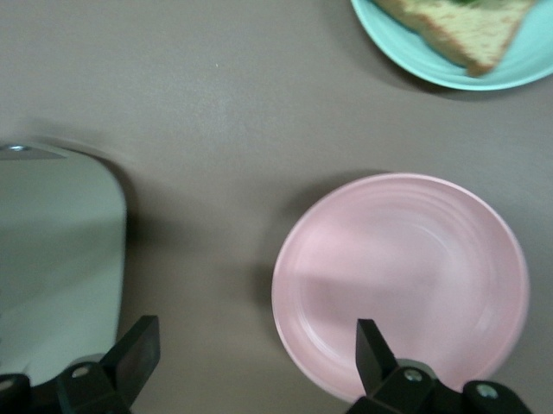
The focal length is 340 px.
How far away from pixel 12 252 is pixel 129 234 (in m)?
0.132

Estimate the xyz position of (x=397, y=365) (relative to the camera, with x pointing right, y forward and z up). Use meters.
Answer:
(0.041, 0.115, -0.053)

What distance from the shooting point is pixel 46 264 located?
7.42 inches

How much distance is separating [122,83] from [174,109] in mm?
49

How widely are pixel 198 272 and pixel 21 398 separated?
0.668 ft

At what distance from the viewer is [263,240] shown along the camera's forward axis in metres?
0.292

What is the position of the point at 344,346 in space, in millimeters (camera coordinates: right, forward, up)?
(58, 297, -121)

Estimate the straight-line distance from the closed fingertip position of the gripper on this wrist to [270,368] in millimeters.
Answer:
171

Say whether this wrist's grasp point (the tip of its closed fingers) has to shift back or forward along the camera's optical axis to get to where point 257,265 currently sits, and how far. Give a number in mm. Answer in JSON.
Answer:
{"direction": "forward", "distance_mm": 132}

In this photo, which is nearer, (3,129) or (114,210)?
(114,210)

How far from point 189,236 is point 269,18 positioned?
191mm

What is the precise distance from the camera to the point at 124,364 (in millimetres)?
119

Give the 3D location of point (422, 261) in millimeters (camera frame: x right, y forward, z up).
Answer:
(122, 284, -44)

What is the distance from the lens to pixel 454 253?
27.9 cm

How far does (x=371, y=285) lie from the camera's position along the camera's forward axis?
0.956 ft

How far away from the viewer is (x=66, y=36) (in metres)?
0.273

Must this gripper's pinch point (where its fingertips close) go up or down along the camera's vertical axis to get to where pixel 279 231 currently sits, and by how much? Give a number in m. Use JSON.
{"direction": "up", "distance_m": 0.044}

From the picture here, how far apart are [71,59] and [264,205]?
7.93 inches

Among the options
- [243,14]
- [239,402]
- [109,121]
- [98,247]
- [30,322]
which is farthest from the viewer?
[239,402]

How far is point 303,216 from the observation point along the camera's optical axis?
267 millimetres

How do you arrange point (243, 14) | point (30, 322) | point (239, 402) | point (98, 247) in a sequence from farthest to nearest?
point (239, 402), point (243, 14), point (98, 247), point (30, 322)

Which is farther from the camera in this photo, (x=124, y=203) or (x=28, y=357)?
(x=124, y=203)

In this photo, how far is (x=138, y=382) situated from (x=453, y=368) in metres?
0.278

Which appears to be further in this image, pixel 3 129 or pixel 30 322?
pixel 3 129

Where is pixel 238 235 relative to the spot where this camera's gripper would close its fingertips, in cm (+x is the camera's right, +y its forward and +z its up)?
(-2.5, 12.8, 4.1)

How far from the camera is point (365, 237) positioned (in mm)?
283

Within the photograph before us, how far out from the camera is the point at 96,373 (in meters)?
0.104
